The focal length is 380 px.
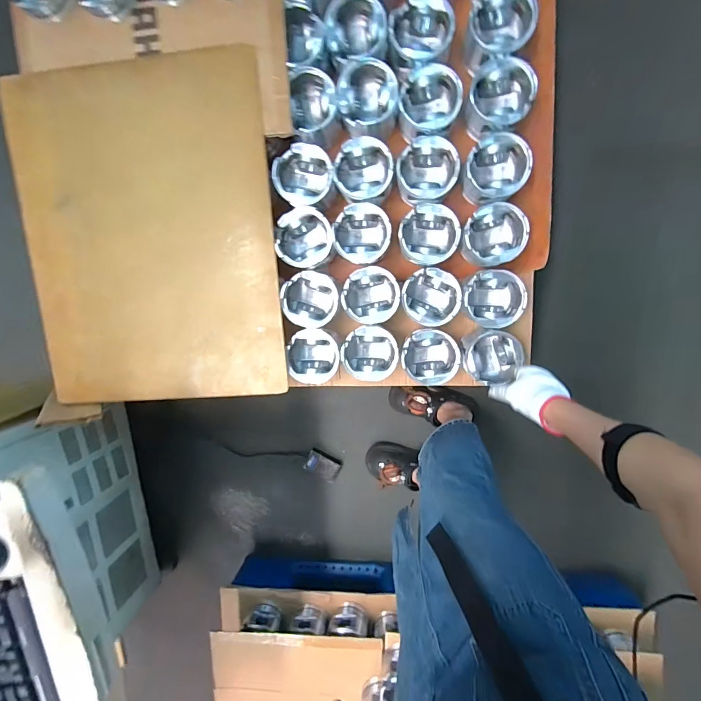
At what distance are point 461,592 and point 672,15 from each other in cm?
191.3

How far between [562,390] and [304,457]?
904mm

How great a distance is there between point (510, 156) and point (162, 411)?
3.897 ft

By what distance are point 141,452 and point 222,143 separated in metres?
0.96

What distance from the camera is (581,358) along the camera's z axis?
181.5 cm

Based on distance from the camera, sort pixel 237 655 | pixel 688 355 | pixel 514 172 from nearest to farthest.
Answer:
pixel 514 172, pixel 237 655, pixel 688 355

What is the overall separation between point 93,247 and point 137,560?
936mm

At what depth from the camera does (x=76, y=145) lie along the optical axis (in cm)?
76.1

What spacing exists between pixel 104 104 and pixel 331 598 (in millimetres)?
1343

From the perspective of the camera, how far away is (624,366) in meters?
1.65

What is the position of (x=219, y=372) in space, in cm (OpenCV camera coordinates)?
(-27.0, 4.4, 79.8)

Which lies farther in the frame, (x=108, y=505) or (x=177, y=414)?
(x=177, y=414)

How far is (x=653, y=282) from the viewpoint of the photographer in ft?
4.99

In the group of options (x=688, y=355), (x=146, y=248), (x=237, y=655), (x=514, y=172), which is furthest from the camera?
(x=688, y=355)

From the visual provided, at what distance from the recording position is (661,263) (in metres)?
1.50

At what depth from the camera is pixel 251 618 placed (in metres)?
1.12

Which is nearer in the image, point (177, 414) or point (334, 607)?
point (334, 607)

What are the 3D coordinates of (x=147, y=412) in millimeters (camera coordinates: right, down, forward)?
(-638, 194, 1223)

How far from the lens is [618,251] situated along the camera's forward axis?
1634 millimetres

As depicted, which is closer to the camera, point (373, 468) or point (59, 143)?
point (59, 143)

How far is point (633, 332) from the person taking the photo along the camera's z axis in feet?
5.31

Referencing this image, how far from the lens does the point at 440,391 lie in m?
1.08

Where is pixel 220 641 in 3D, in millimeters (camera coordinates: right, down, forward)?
(-358, 805, 1086)
